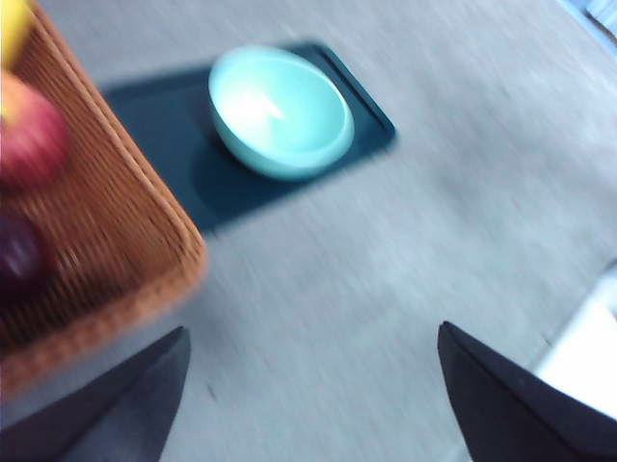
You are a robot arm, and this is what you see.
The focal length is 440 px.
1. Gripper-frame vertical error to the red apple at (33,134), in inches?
1.3 inches up
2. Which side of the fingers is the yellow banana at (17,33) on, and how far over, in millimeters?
206 millimeters left
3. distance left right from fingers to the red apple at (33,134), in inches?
6.7 inches left
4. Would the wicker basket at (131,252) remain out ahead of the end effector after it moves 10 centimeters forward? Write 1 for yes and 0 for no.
1
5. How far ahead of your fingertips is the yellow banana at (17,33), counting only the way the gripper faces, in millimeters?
224 millimeters
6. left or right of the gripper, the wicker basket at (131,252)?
left
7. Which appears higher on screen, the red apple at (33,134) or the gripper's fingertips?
the red apple at (33,134)
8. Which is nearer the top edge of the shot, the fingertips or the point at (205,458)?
the fingertips
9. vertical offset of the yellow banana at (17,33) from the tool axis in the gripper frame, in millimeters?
94 millimeters up
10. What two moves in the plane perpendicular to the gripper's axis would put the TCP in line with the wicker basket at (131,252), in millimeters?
130 millimeters left, 50 millimeters down
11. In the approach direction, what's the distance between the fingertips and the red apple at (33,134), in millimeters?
160 millimeters
